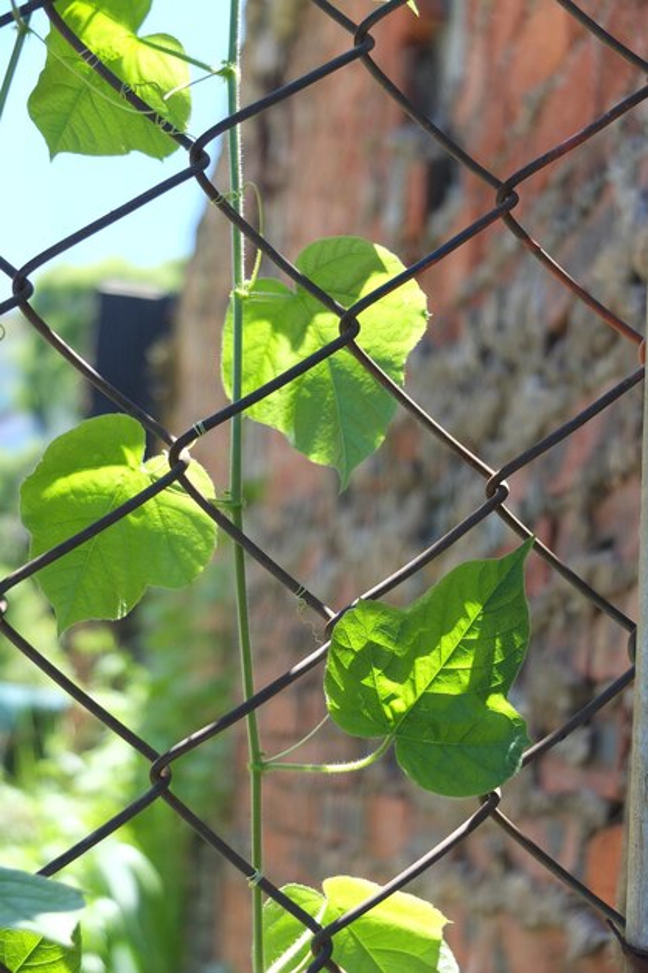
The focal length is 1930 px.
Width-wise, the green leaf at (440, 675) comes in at 5.9 cm.
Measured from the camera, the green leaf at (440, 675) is 56.5 cm away.
